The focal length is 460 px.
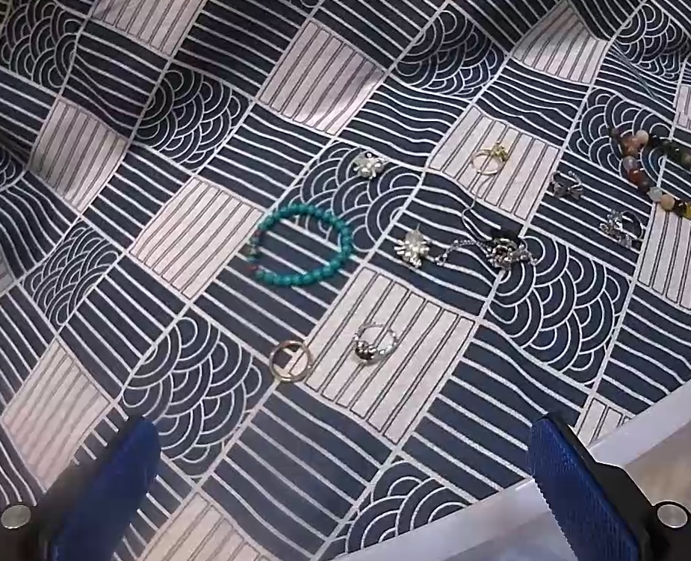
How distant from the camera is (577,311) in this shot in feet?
0.739

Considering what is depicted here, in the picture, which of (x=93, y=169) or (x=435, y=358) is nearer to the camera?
(x=435, y=358)

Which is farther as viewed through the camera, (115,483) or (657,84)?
(657,84)

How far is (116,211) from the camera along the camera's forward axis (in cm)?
31.1

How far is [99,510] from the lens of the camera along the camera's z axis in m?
0.074

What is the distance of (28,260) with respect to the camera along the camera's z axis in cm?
29.5

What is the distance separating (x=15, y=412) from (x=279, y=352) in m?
0.190

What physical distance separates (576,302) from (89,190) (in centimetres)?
35.7

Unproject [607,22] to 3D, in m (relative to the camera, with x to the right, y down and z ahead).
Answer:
(0.235, -0.231, 0.314)

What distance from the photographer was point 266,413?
223 millimetres

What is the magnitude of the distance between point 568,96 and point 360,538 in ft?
1.068

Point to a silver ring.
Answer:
[373, 343]

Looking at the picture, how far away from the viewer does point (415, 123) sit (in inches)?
12.09

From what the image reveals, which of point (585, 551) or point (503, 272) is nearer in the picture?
point (585, 551)

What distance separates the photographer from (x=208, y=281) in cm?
26.7

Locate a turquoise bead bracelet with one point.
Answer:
(302, 248)

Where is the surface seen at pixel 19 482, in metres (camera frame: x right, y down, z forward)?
(-0.203, 0.125, 0.213)

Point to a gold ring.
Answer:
(290, 358)

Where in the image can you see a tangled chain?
[480, 246]

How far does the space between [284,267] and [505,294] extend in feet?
0.409

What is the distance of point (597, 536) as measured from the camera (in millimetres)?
71
